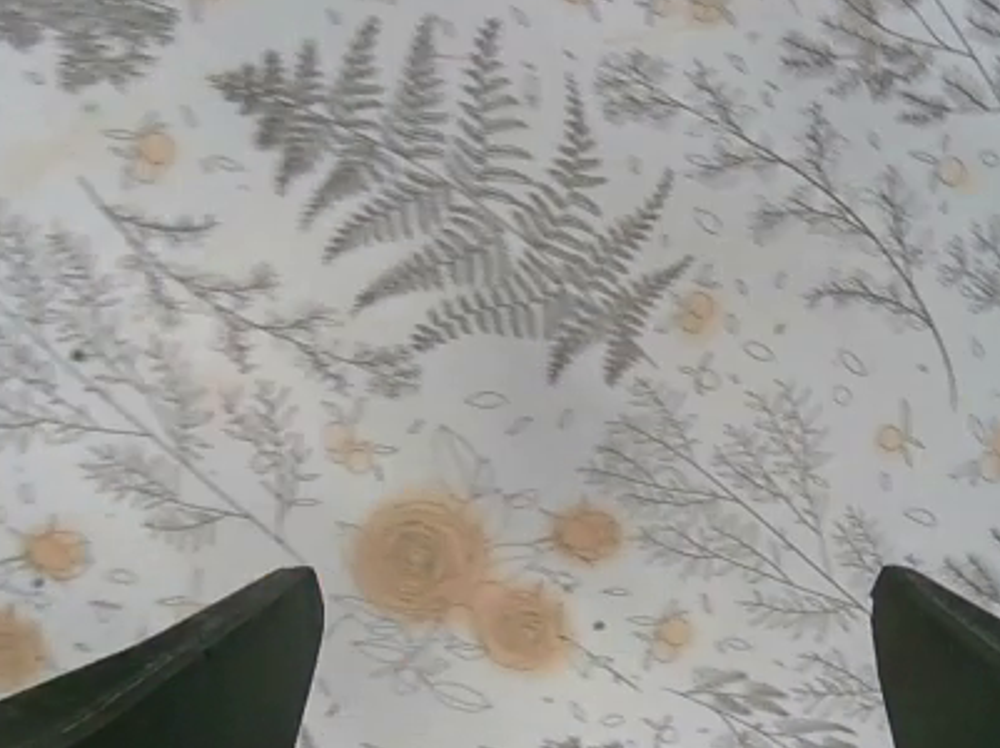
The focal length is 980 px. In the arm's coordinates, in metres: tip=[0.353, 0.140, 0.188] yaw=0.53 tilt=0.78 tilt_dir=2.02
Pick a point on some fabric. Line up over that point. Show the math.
Fabric: at (589, 255)
Going straight down, the gripper lands at: (563, 474)
Error right in the picture ≈ 0.009 m
Error up in the picture ≈ 0.070 m
Picture right, in the arm's axes = (cos(yaw), sin(yaw)) = (cos(0.53), sin(0.53)) = (0.863, 0.506)
Picture up, in the arm's axes = (-sin(yaw), cos(yaw)) = (-0.506, 0.863)
Move = error right × picture right + error up × picture up = 0.009 × (0.863, 0.506) + 0.070 × (-0.506, 0.863) = (-0.028, 0.065) m
Goal = tip + move = (0.353, 0.140) + (-0.028, 0.065) = (0.325, 0.205) m
Length of the move = √((-0.028)² + 0.065²) = 0.071 m
Lined up before the move (within 0.02 m)? 0.071 ≥ 0.02, so no
